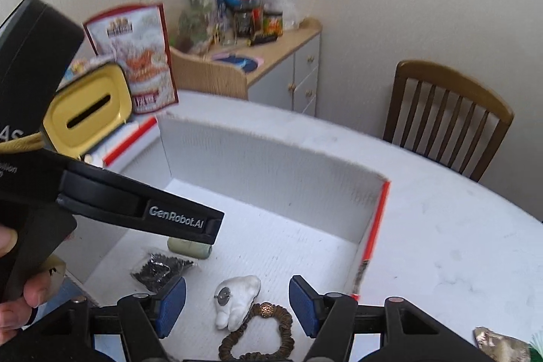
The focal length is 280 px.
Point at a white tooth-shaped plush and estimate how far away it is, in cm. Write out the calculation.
Position in the image: (235, 293)
Edge pixels: (217, 328), (245, 276)
Apparent size = √((245 - 217)² + (328 - 276)²) = 59 px
Actual size ≈ 5.6 cm
Depth = focal length × actual size / apparent size = 280 × 5.6 / 59 = 26.6 cm
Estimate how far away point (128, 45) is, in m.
0.431
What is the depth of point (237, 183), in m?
0.347
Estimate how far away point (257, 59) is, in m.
0.622
